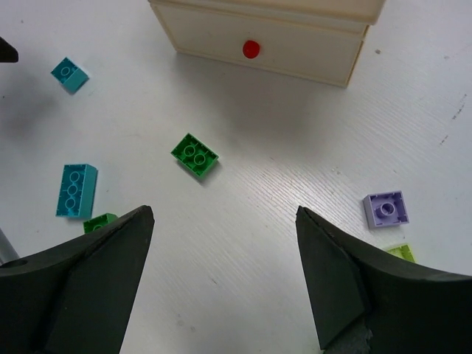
(1) To move the view from the small teal brick at pixel (79,177) over to the green lego at pixel (197,158), should the frame pan right or left?
[a] right [b] left
Solution: a
(2) To tow the small teal brick at pixel (79,177) closer to the centre of the photo, which side of it should the rope be tied to, left or right?
[a] left [b] right
Solution: b
